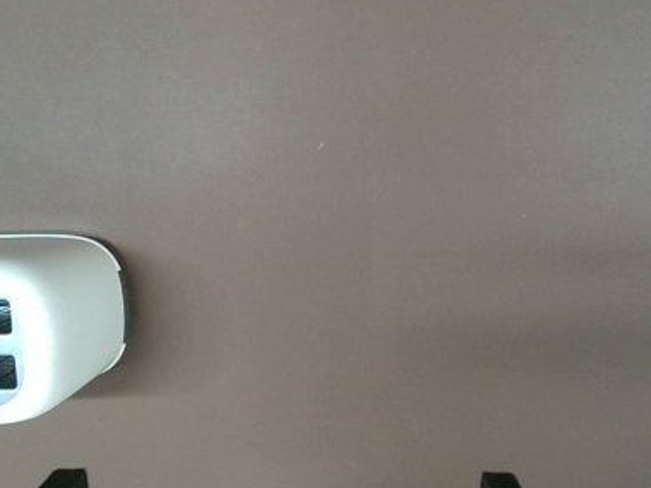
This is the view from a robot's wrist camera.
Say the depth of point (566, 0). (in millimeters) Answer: Somewhere near 595 mm.
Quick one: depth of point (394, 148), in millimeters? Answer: Maybe 611 mm.
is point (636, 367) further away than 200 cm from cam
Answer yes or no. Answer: No.
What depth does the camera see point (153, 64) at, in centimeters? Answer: It's about 61.2 cm away.
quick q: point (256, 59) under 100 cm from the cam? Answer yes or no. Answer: Yes.
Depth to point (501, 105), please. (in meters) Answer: Around 0.605 m.
